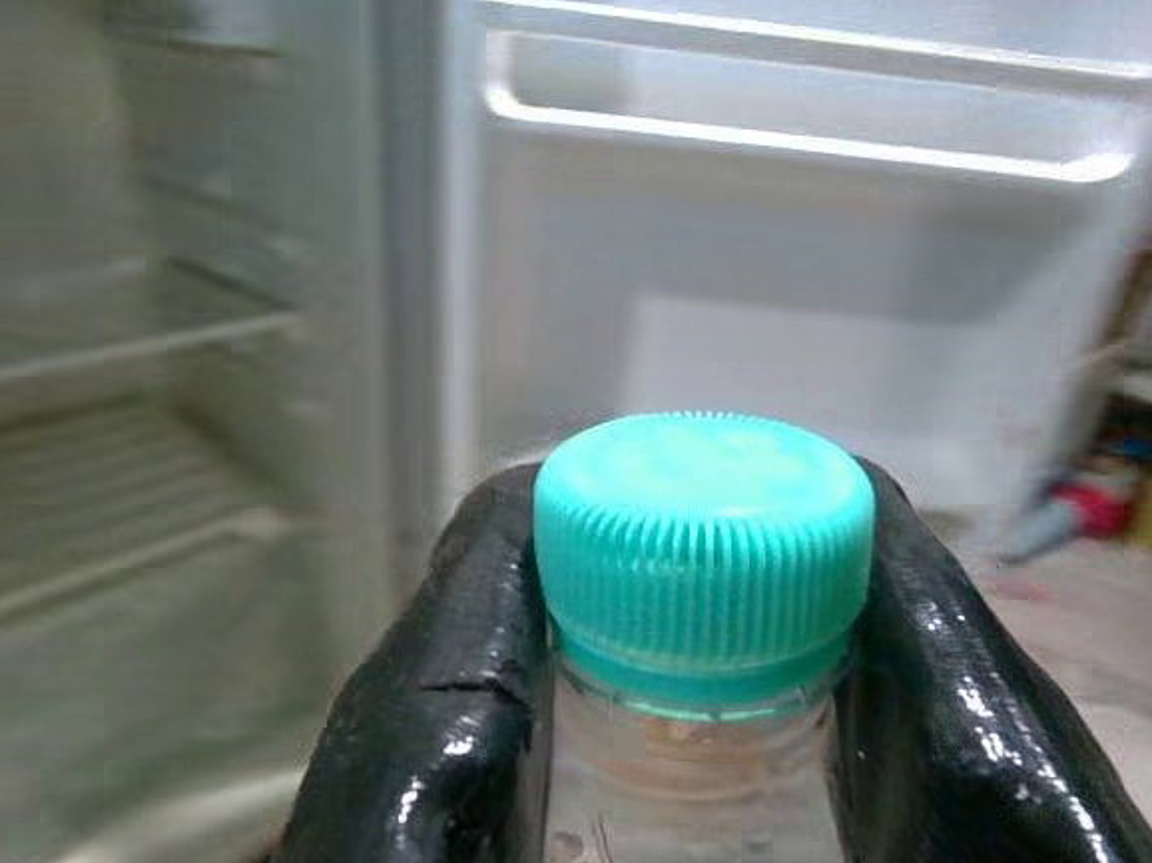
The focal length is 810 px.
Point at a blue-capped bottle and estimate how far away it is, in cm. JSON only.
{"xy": [704, 537], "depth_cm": 6.2}
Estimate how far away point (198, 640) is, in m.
0.628
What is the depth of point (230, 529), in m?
0.606
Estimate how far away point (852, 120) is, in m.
0.396
